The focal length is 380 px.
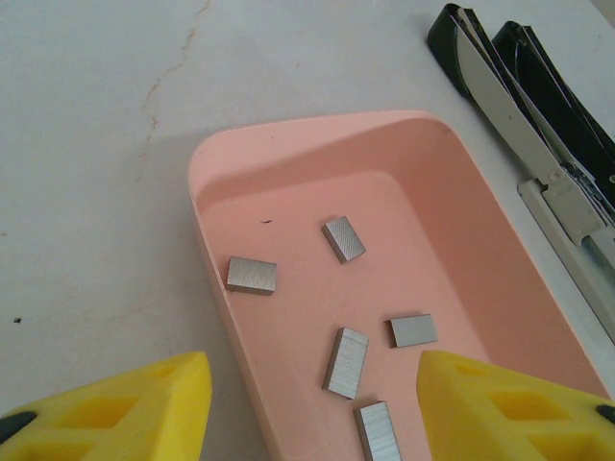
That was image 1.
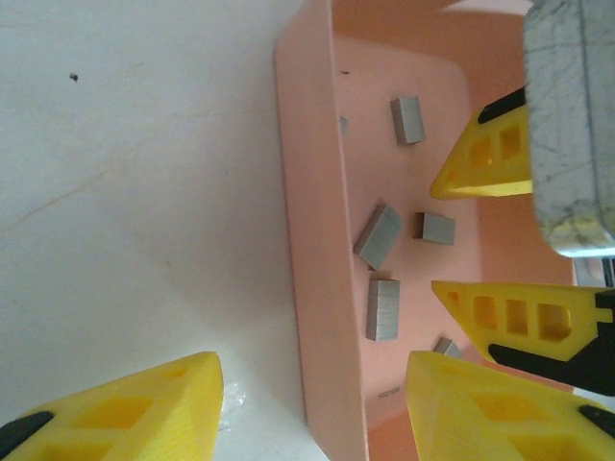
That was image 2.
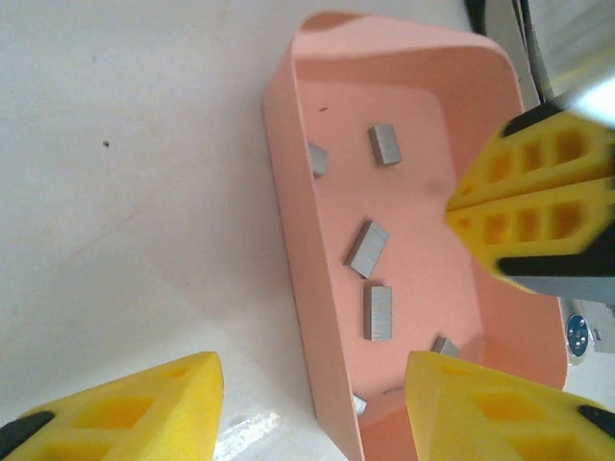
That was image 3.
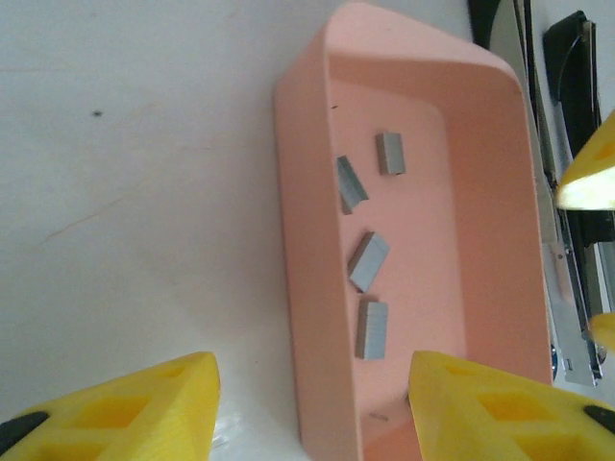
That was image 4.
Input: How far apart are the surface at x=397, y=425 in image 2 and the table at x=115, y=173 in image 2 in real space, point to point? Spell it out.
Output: six inches
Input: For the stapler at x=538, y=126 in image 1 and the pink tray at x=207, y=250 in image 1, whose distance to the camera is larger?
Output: the stapler
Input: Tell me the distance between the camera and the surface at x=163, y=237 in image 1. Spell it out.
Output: six inches
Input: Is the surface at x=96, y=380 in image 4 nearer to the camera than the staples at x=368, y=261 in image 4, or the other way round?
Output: the surface at x=96, y=380 in image 4
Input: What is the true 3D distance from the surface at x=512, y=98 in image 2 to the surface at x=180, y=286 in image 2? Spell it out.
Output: five inches
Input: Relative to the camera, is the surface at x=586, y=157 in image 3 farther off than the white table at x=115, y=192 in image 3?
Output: no
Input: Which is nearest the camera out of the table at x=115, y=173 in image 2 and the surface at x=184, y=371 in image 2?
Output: the surface at x=184, y=371 in image 2
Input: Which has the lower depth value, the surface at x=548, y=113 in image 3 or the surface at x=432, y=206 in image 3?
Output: the surface at x=548, y=113 in image 3
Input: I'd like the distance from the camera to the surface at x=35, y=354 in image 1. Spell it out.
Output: five inches
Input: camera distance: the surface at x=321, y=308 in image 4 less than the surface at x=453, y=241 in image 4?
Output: yes
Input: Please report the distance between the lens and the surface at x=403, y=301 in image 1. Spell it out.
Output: seven inches
